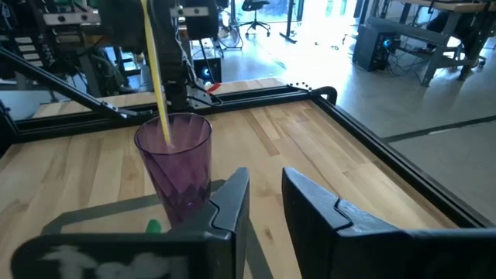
### What forward distance along the approach axis separates the fingertips from the purple cup at pixel (178, 162)? Reply in plain English.
The purple cup at pixel (178, 162) lies ahead of the gripper tips, along the gripper axis, by 153 millimeters.

### Is the purple cup at pixel (178, 162) located on the left relative to the gripper in this image? Return a boolean.
True

